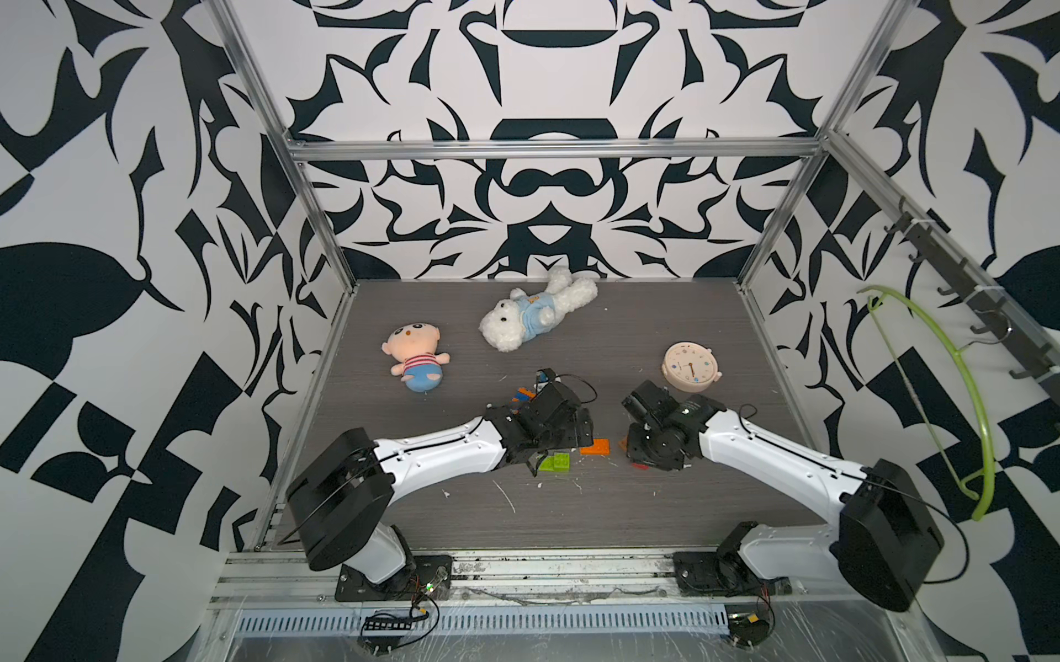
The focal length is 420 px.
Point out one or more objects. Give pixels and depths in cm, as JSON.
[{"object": "lime green 2x2 lego brick", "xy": [560, 459], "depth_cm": 86.8}, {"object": "white teddy bear blue shirt", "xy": [513, 320], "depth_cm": 102.4}, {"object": "pink round toy clock", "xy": [686, 364], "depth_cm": 102.4}, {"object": "white slotted cable duct", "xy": [337, 622], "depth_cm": 71.2}, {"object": "plush doll striped shirt", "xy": [417, 343], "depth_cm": 99.0}]
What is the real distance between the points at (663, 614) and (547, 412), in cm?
42.7
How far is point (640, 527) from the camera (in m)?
0.81
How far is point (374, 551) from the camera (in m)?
0.55
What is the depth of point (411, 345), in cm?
98.0
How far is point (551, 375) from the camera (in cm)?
78.8
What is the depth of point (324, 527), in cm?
43.2
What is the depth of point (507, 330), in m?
1.02
